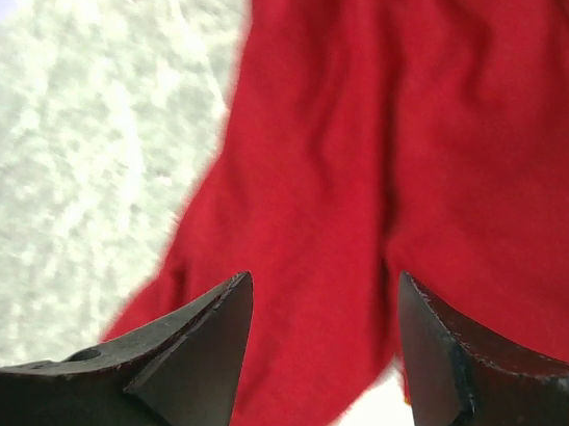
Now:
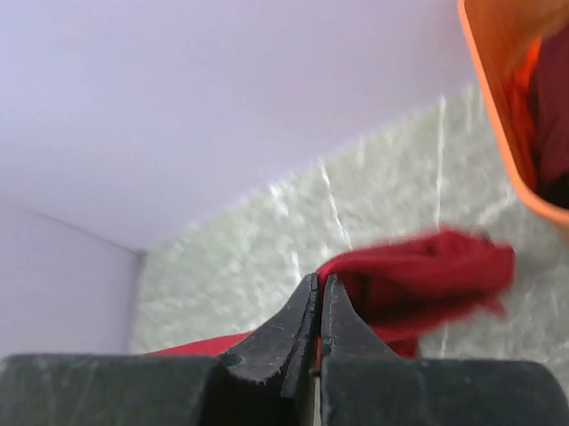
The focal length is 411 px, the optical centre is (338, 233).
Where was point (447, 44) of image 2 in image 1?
out of view
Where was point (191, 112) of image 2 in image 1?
out of view
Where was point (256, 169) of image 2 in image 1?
out of view
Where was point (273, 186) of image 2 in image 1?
out of view
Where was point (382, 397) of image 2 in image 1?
on the gripper
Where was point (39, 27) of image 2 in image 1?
out of view
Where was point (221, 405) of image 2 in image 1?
on the gripper
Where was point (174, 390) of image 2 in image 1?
on the gripper
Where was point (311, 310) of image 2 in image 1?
on the gripper
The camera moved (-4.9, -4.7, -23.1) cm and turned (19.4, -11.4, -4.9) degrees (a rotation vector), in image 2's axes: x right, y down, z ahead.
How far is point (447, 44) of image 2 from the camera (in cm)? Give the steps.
Same point in image 1: out of view, so can't triangulate
Estimated depth ≈ 57.8 cm
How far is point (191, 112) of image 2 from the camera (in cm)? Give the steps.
Same point in image 1: out of view, so can't triangulate
Estimated depth ≈ 65.7 cm
